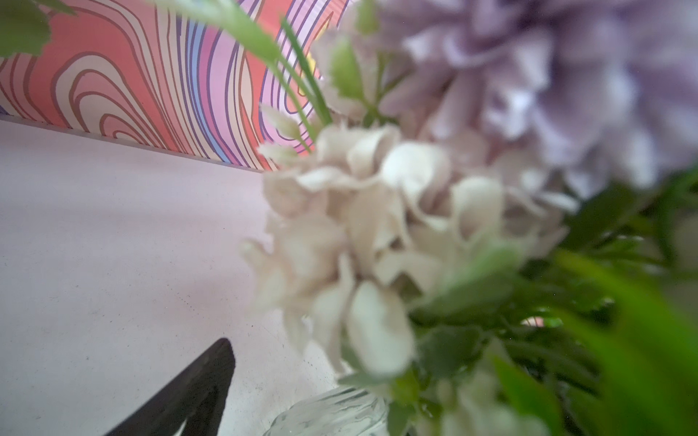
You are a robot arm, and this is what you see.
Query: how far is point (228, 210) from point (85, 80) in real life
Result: about 25.9 centimetres
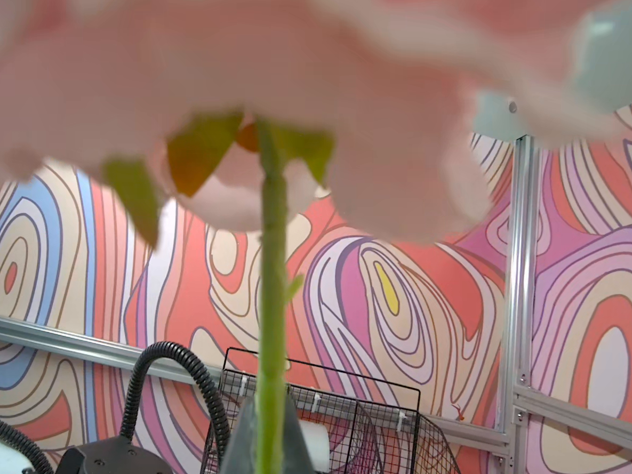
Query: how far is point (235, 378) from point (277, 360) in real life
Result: about 60.0 centimetres
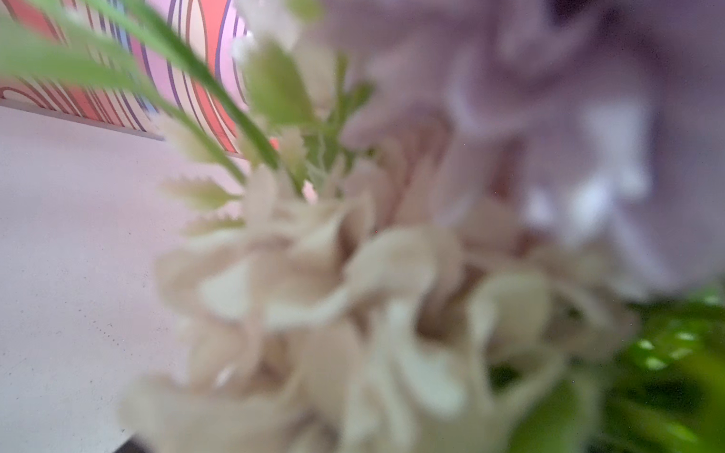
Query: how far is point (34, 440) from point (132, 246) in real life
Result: about 16.8 centimetres
